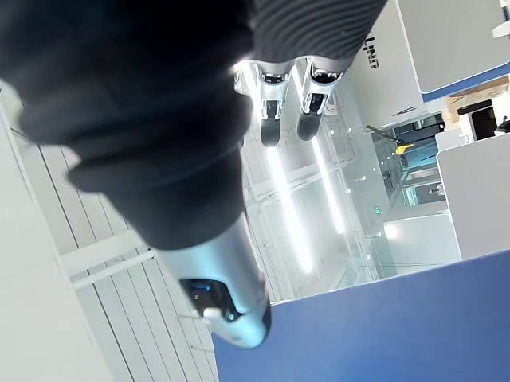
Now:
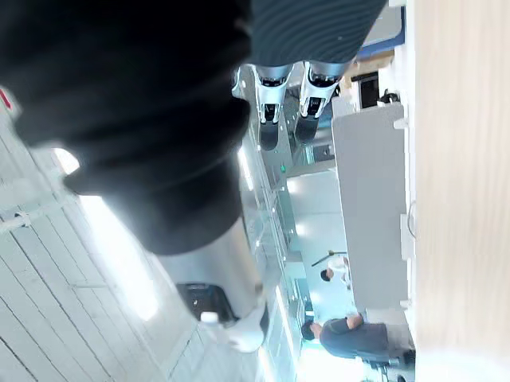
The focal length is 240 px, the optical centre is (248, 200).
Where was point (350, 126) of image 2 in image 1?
[457, 158]
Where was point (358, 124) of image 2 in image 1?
[468, 153]
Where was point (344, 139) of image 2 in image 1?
[452, 172]
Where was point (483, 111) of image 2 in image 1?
out of view
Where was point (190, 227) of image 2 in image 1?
on the gripper
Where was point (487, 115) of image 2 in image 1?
out of view
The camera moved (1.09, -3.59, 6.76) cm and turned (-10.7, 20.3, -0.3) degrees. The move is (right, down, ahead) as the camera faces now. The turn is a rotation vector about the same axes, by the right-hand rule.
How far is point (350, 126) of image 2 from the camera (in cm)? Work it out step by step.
Match in image 1: (457, 158)
Lens distortion: small
With the camera's turn undone = (457, 158) rotated by (10.7, -20.3, 0.3) degrees = (345, 124)
Parallax in x = 345 − 350 = -5 px, too small to triangulate
Depth by eye ≈ 105.8 cm
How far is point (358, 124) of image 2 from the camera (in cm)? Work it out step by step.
Match in image 1: (468, 153)
Lens distortion: small
With the camera's turn undone = (468, 153) rotated by (10.7, -20.3, 0.3) degrees = (352, 120)
Parallax in x = 352 − 358 = -6 px, too small to triangulate
Depth by eye ≈ 104.1 cm
